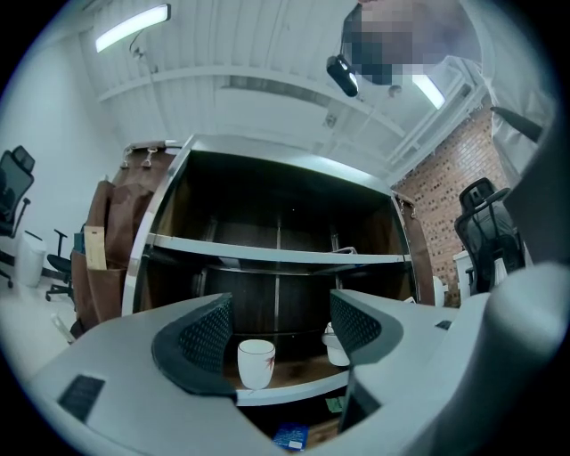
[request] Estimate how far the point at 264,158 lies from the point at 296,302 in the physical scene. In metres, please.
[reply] 0.67
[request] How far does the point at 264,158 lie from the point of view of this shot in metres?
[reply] 0.34
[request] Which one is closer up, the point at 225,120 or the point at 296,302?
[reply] point at 296,302
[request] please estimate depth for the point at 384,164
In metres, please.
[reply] 2.36
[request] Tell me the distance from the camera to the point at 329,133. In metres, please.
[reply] 1.81
